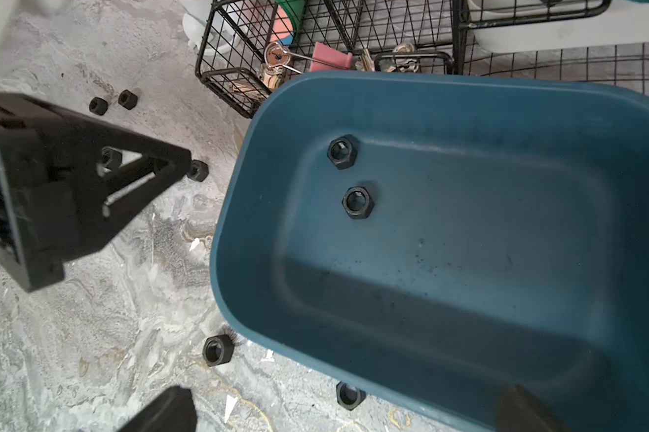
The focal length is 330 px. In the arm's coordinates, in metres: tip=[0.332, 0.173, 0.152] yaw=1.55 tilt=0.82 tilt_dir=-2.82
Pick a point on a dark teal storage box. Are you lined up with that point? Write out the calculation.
Dark teal storage box: at (525, 266)
Going straight down, the gripper lands at: (419, 358)
Error right in the picture ~ 0.070 m
Error up in the picture ~ 0.054 m
Picture right, in the arm's axes = (cos(yaw), sin(yaw)) = (cos(1.55), sin(1.55)) = (0.021, 1.000)
Picture up, in the arm's axes = (-sin(yaw), cos(yaw)) = (-1.000, 0.021)
Move = error right * picture right + error up * picture up = 0.070 * (0.021, 1.000) + 0.054 * (-1.000, 0.021) = (-0.053, 0.071) m
Goal = tip + move = (0.332, 0.173) + (-0.053, 0.071) = (0.279, 0.244) m
Distance to move = sqrt((-0.053)**2 + 0.071**2) = 0.089 m
Lined up (within 0.02 m)? 0.089 >= 0.02, so no
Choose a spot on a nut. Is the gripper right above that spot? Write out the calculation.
Nut: at (341, 151)
Going straight down, the gripper lands at: (419, 358)
Error right in the picture ~ -0.055 m
Error up in the picture ~ 0.146 m
Picture right, in the arm's axes = (cos(yaw), sin(yaw)) = (cos(1.55), sin(1.55)) = (0.021, 1.000)
Picture up, in the arm's axes = (-sin(yaw), cos(yaw)) = (-1.000, 0.021)
Move = error right * picture right + error up * picture up = -0.055 * (0.021, 1.000) + 0.146 * (-1.000, 0.021) = (-0.147, -0.052) m
Goal = tip + move = (0.332, 0.173) + (-0.147, -0.052) = (0.185, 0.121) m
Distance to move = sqrt((-0.147)**2 + (-0.052)**2) = 0.156 m
Lined up (within 0.02 m)? 0.156 >= 0.02, so no
